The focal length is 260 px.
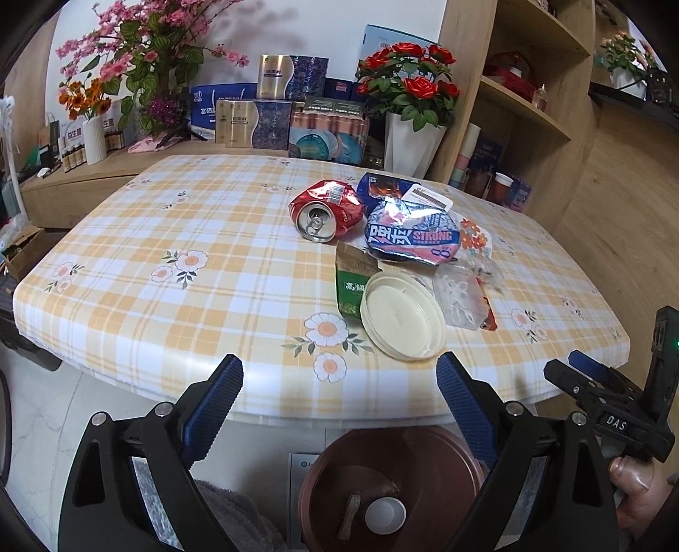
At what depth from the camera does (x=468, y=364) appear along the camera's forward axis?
0.225 metres

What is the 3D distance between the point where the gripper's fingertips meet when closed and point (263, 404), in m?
0.097

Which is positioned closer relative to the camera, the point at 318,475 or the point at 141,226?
the point at 318,475

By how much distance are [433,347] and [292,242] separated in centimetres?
20.6

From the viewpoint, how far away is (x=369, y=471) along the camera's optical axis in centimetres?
45.8

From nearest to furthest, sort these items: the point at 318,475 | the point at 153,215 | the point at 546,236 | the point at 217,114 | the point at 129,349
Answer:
the point at 129,349, the point at 318,475, the point at 153,215, the point at 546,236, the point at 217,114

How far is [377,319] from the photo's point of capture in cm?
22.8

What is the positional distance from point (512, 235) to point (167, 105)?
1176 mm

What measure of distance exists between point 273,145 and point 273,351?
737 mm

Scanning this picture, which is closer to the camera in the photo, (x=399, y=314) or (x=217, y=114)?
(x=399, y=314)

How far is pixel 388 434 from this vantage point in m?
0.374

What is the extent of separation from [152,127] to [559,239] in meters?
1.583

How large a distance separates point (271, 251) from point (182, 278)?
0.358 feet

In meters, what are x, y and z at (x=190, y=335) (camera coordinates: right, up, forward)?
(-0.126, -0.045, 0.196)

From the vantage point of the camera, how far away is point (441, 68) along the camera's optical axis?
0.454 metres

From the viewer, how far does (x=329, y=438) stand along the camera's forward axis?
566mm

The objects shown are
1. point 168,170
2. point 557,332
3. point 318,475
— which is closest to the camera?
point 318,475

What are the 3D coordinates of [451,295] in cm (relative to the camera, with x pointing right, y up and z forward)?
(13.4, -1.5, 28.8)

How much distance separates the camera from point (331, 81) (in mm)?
675

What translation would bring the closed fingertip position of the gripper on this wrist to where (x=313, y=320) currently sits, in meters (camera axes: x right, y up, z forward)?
(-0.022, 0.000, 0.105)

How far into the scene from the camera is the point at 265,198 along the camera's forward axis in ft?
1.312

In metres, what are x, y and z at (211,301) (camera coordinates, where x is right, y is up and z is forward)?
(-0.120, -0.018, 0.227)

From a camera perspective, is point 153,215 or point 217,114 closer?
point 153,215

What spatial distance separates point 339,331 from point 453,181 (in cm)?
66.8

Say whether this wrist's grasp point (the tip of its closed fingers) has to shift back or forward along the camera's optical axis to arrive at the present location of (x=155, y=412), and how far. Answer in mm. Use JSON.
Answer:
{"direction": "back", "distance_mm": 67}

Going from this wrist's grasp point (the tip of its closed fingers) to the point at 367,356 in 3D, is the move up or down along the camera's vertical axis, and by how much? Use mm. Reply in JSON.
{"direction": "down", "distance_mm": 28}

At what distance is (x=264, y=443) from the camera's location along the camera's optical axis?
529 millimetres
